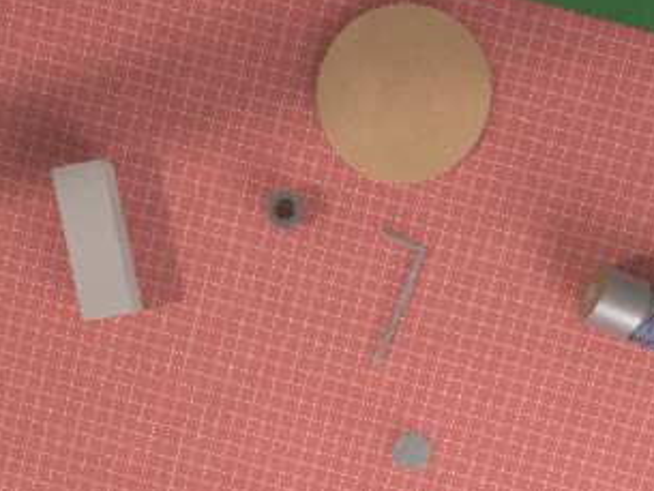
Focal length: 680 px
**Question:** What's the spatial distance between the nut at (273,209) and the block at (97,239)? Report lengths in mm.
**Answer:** About 99 mm

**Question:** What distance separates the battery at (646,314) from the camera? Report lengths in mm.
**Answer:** About 358 mm

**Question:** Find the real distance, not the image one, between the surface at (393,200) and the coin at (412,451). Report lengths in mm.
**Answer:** About 146 mm

